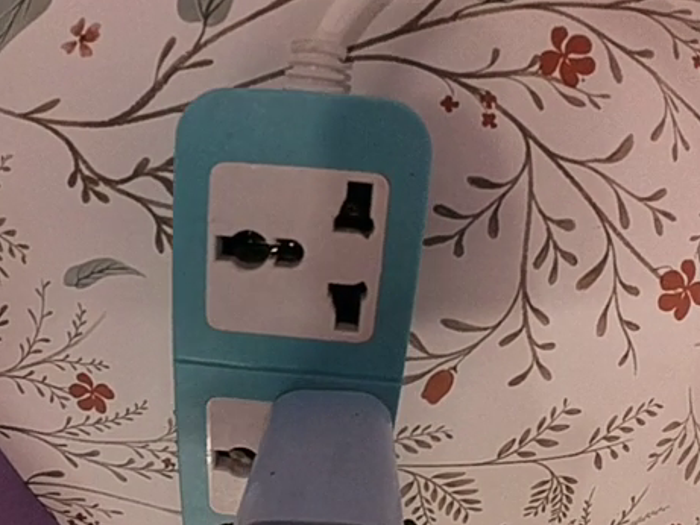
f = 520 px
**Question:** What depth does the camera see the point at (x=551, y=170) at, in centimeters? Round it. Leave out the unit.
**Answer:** 13

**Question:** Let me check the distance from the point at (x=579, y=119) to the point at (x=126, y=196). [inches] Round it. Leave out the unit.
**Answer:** 5

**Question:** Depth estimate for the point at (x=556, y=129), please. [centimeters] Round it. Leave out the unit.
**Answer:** 12

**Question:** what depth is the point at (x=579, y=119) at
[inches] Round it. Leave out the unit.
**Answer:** 5

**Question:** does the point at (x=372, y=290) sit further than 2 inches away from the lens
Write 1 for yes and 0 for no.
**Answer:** 1

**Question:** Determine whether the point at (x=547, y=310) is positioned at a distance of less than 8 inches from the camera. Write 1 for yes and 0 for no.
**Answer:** 1

